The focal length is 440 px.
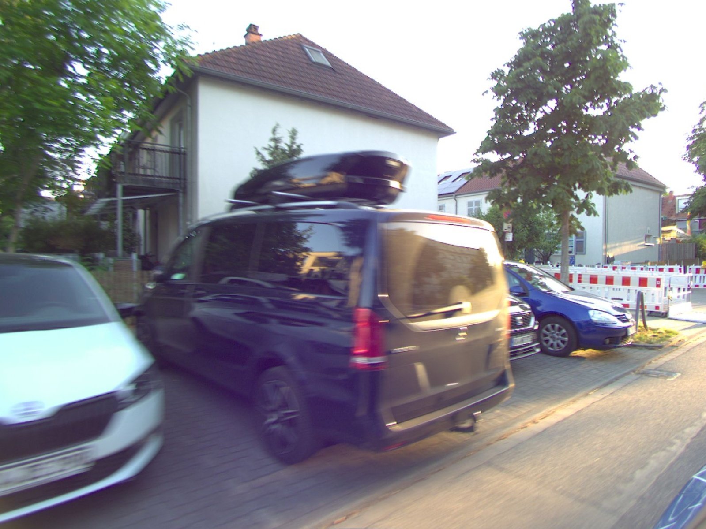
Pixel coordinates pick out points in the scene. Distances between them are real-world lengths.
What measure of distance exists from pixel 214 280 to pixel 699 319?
469 inches

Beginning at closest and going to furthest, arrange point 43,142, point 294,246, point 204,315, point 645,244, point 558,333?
point 294,246 < point 204,315 < point 558,333 < point 43,142 < point 645,244

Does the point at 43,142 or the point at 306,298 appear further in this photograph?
the point at 43,142

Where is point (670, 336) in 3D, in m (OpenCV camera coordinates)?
(5.92, 1.30, 8.16)

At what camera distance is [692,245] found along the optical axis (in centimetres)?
2875

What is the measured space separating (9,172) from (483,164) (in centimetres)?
1126

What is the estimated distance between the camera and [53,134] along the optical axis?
863cm

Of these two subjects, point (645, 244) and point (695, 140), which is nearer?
point (645, 244)

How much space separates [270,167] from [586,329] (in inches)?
208

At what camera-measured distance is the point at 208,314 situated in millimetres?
4149

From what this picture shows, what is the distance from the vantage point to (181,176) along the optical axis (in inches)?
469

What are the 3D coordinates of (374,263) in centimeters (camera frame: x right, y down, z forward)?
(13, -1, 275)

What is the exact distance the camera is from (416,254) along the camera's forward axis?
290 cm

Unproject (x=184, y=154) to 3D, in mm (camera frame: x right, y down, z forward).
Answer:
(-4689, -2925, 12130)

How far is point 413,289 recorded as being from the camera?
9.01 ft

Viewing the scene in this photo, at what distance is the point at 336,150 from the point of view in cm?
374

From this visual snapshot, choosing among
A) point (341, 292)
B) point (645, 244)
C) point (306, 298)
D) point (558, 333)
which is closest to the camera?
point (341, 292)

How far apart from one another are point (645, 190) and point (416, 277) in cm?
3174

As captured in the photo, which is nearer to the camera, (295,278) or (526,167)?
(295,278)

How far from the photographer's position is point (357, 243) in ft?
9.20

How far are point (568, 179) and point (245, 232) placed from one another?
7634mm

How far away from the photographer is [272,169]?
4.41 metres

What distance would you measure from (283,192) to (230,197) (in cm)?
77
